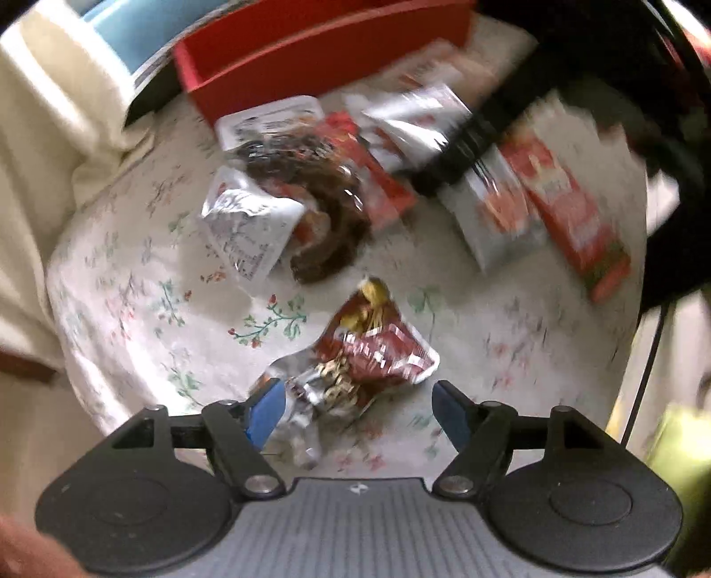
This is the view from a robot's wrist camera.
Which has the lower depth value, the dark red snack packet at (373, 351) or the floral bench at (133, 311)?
dark red snack packet
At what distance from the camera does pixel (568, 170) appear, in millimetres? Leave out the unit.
218
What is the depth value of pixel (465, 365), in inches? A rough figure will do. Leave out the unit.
7
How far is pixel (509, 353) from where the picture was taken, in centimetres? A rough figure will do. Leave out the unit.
18
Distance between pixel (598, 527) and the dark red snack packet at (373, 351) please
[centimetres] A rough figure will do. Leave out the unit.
14
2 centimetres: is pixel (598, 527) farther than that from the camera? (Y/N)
Y
